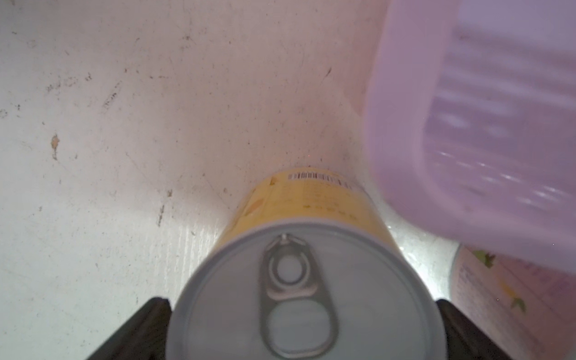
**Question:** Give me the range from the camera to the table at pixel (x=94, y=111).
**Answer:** 13.7 centimetres

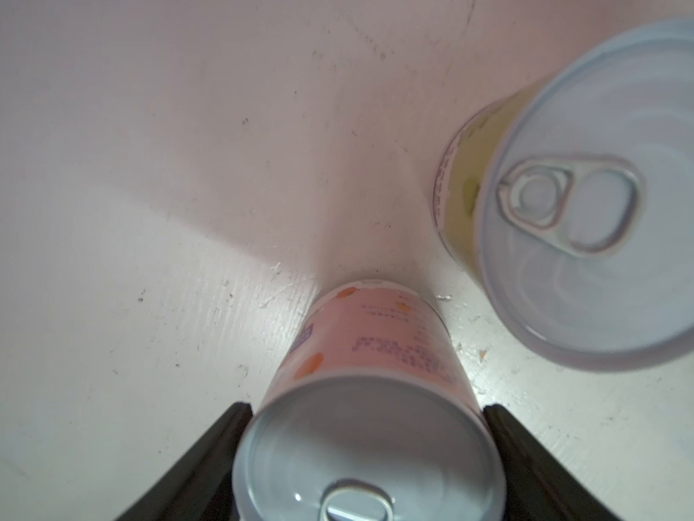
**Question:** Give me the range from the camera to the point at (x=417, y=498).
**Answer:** 7.2 centimetres

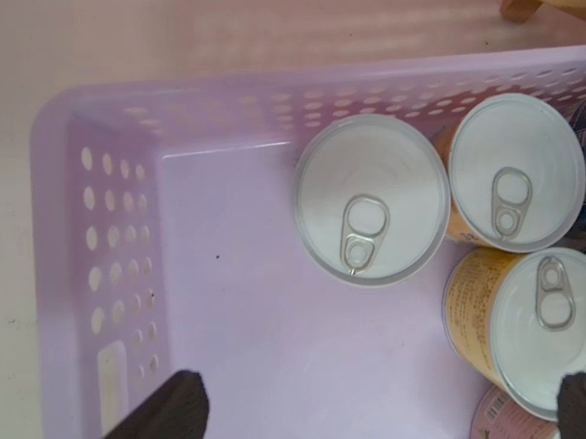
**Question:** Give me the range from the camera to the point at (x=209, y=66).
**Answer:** 24.9 centimetres

